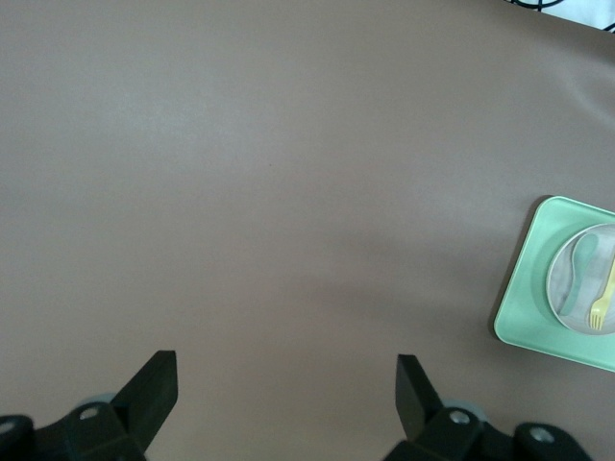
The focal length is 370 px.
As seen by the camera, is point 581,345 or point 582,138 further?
point 581,345

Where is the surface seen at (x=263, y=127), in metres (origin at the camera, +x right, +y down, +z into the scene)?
(-0.074, -0.169, 0.586)

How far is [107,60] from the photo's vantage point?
559 millimetres

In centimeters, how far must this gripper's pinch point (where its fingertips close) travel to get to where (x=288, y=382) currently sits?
52.1

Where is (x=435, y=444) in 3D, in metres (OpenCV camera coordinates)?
(0.031, 0.052, 0.091)

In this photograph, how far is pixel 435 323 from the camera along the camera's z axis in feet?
2.119

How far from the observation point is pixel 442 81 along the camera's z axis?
59.1 cm

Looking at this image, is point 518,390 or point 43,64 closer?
point 43,64

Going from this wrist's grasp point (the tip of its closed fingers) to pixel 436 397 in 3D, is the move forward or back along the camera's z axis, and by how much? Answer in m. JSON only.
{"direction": "back", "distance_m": 0.046}

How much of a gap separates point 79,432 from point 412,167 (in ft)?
1.909

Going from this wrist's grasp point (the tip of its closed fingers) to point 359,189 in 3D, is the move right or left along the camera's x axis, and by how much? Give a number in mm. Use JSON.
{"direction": "right", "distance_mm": 91}

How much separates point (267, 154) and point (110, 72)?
0.871ft

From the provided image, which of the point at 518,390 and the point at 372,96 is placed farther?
the point at 518,390

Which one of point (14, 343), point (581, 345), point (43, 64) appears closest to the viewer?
point (43, 64)

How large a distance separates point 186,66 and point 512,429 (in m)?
0.843

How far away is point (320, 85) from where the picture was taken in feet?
1.909

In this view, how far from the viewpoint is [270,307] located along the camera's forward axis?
626 millimetres

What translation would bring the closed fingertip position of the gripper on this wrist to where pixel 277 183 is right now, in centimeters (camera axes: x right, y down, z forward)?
(-4.3, -14.4, 43.4)

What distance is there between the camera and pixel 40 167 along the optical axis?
575 millimetres

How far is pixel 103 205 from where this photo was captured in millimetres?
588

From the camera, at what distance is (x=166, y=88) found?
22.42 inches

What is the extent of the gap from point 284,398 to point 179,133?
47.7 centimetres

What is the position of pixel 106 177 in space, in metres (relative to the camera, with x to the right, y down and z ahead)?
(-0.322, -0.090, 0.582)

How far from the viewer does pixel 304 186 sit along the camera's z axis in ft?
1.974

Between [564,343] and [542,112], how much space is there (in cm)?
40.4

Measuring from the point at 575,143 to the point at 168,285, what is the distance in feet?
2.349

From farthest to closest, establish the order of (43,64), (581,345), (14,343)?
(581,345), (14,343), (43,64)
